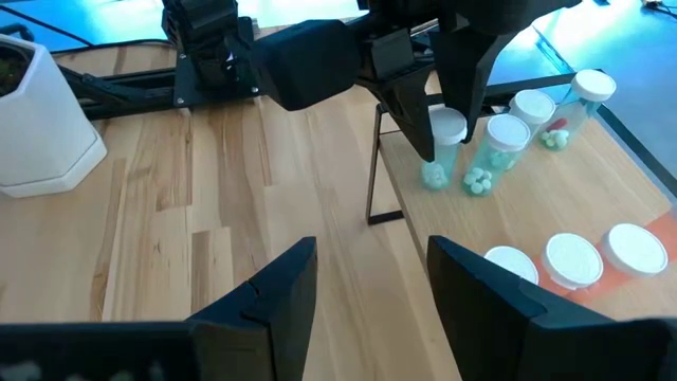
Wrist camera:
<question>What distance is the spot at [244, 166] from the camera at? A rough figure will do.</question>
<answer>Around 45 centimeters</answer>
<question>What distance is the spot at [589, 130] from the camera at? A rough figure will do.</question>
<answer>Around 30 centimeters</answer>
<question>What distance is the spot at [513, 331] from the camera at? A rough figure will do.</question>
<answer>Around 6 centimeters</answer>
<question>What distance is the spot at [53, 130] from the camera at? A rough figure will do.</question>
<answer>Around 38 centimeters</answer>
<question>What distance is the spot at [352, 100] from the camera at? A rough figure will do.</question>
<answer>Around 52 centimeters</answer>
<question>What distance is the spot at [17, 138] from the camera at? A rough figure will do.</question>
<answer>Around 35 centimeters</answer>
